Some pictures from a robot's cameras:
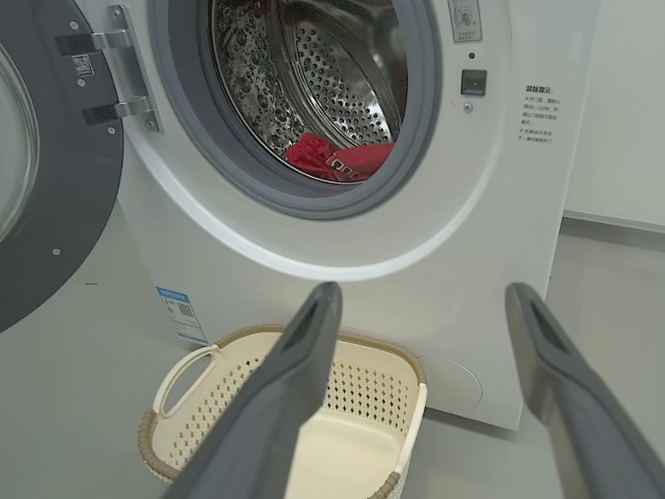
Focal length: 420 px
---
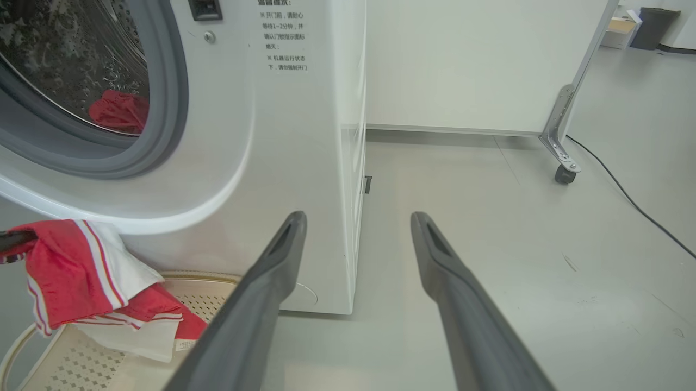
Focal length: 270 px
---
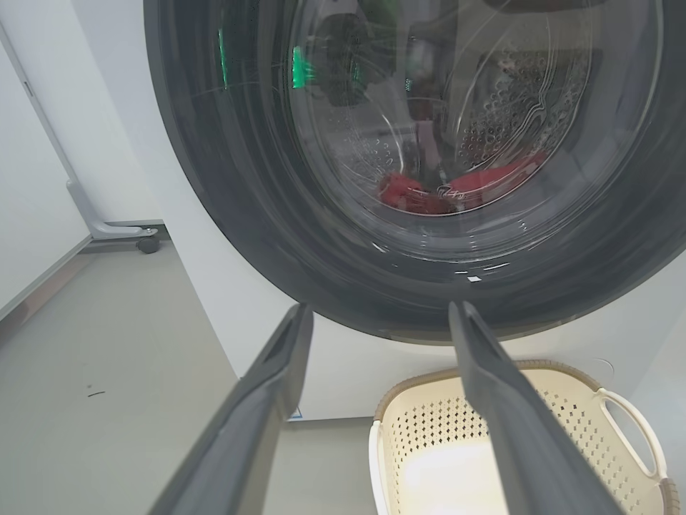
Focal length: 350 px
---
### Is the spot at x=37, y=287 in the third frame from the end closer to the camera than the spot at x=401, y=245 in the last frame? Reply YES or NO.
NO

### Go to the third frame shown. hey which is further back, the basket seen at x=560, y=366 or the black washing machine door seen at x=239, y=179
the basket

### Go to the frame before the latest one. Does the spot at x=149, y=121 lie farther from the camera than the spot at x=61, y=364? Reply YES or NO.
NO

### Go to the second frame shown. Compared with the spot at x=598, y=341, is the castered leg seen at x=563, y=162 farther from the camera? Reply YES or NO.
YES

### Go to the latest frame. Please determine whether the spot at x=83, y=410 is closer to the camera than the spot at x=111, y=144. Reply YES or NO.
YES

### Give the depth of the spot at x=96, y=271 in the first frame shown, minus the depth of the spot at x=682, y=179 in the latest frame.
75.3 cm

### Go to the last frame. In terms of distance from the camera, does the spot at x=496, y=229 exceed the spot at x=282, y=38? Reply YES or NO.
YES

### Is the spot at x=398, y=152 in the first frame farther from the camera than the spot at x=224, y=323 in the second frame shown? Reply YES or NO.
YES

